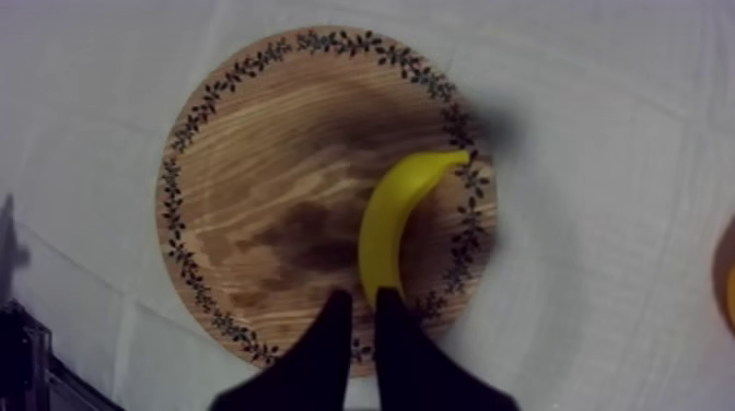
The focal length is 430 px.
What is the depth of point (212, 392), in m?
0.360
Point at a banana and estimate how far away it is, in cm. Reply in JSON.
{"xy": [409, 180], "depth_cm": 30.9}
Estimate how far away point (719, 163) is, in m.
0.304
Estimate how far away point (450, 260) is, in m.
0.326
